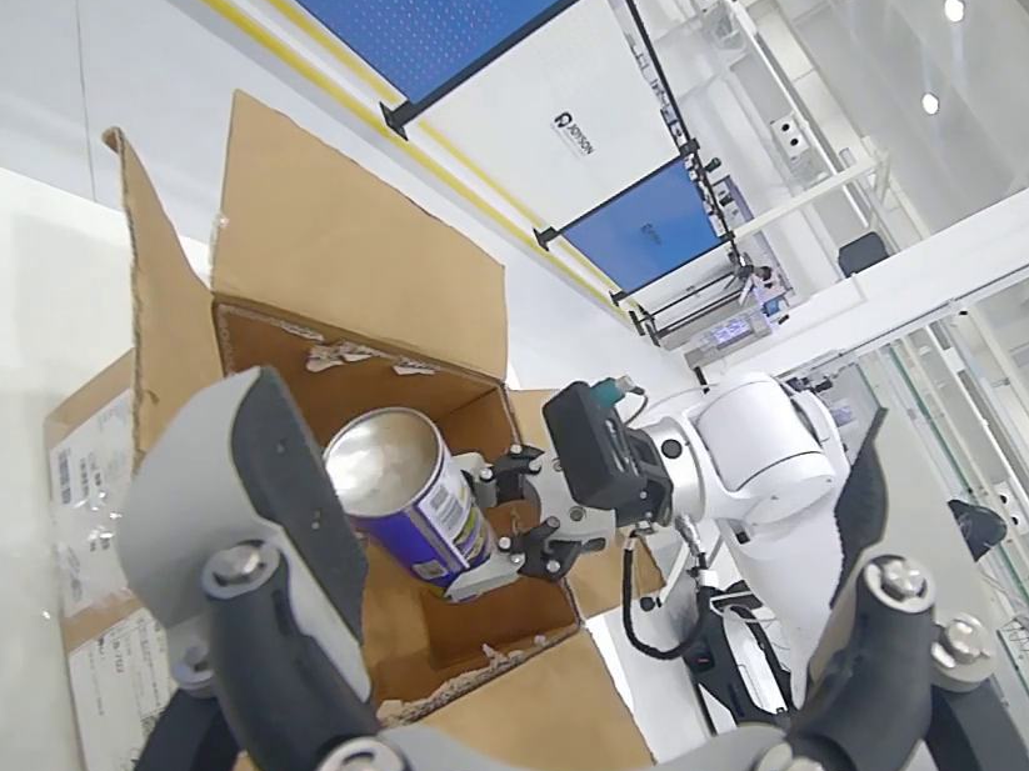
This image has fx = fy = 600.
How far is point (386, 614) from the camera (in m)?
0.532
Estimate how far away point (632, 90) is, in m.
2.816
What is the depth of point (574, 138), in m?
3.006
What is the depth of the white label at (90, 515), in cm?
33.4
